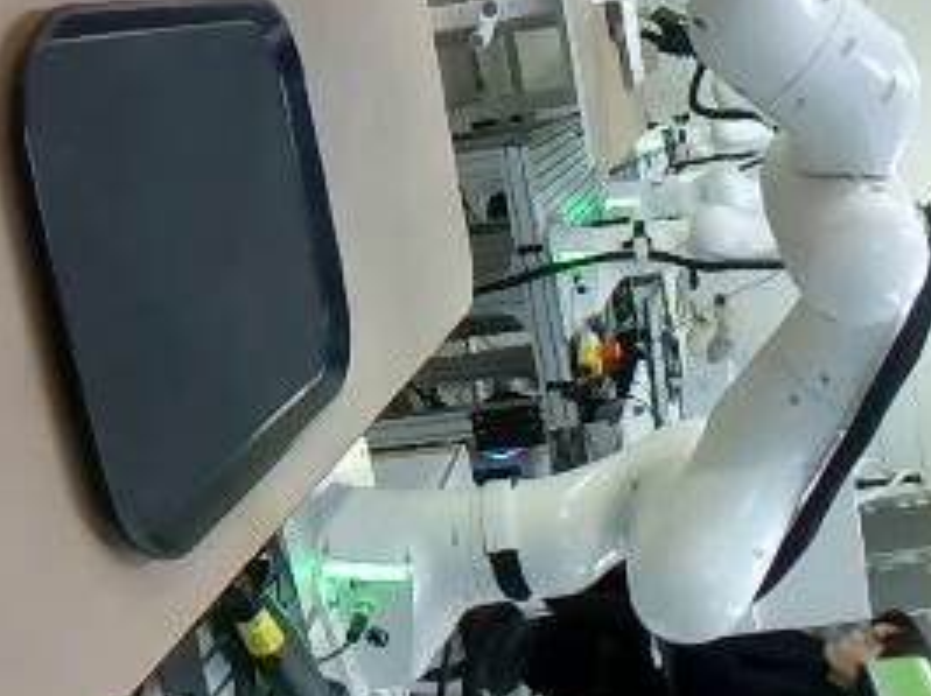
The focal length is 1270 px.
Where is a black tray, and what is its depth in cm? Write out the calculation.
Location: (173, 183)
Opposite edges: (137, 5), (237, 502)
Size in pixels = sqrt((237 - 137)^2 + (502 - 5)^2) = 507 px
True size: about 26.5 cm
Distance = focal length * true size / size in pixels = 1270 * 26.5 / 507 = 66.4 cm
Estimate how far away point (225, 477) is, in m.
0.659
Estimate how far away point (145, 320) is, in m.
0.606
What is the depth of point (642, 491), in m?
1.086
